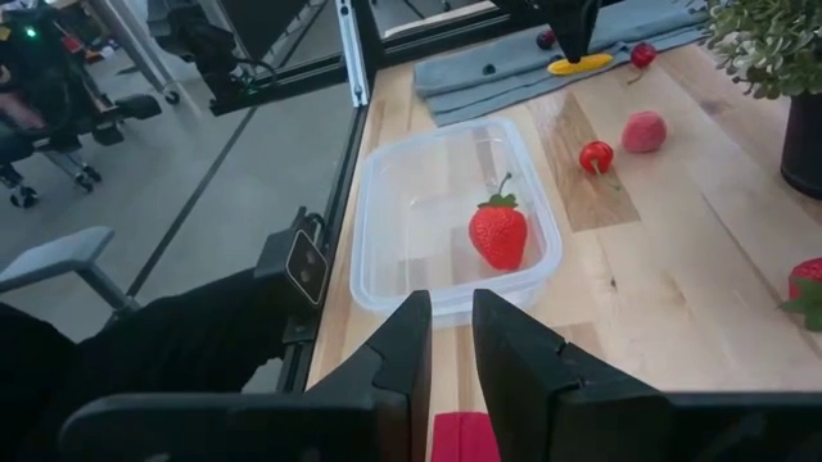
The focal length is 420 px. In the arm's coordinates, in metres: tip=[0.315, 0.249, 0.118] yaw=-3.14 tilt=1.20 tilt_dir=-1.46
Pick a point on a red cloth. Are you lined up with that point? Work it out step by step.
Red cloth: at (464, 434)
Where the gripper would land if lowered straight down: below the image
Gap right in the image ~ -0.016 m
Gap up in the image ~ 0.013 m
Image right, in the arm's axes = (cos(yaw), sin(yaw)) = (cos(-3.14), sin(-3.14)) = (-1.000, -0.002)
Image up, in the arm's axes = (-sin(yaw), cos(yaw)) = (0.002, -1.000)
Move = gap right * image right + gap up * image up = -0.016 * (-1.000, -0.002) + 0.013 * (0.002, -1.000) = (0.016, -0.013) m
Target = tip + move = (0.315, 0.249) + (0.016, -0.013) = (0.331, 0.236) m
Length of the move = sqrt(0.016**2 + (-0.013)**2) = 0.021 m
Lined up (within 0.02 m)? 0.021 >= 0.02, so no
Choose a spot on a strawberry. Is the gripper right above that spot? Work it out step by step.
Strawberry: at (497, 226)
Where the gripper would land if lowered straight down: below the image
Gap right in the image ~ 0.019 m
Gap up in the image ~ 0.133 m
Image right, in the arm's axes = (cos(yaw), sin(yaw)) = (cos(-3.14), sin(-3.14)) = (-1.000, -0.002)
Image up, in the arm's axes = (-sin(yaw), cos(yaw)) = (0.002, -1.000)
Move = gap right * image right + gap up * image up = 0.019 * (-1.000, -0.002) + 0.133 * (0.002, -1.000) = (-0.019, -0.133) m
Target = tip + move = (0.315, 0.249) + (-0.019, -0.133) = (0.296, 0.116) m
Length of the move = sqrt((-0.019)**2 + (-0.133)**2) = 0.134 m
Lined up (within 0.02 m)? 0.134 >= 0.02, so no
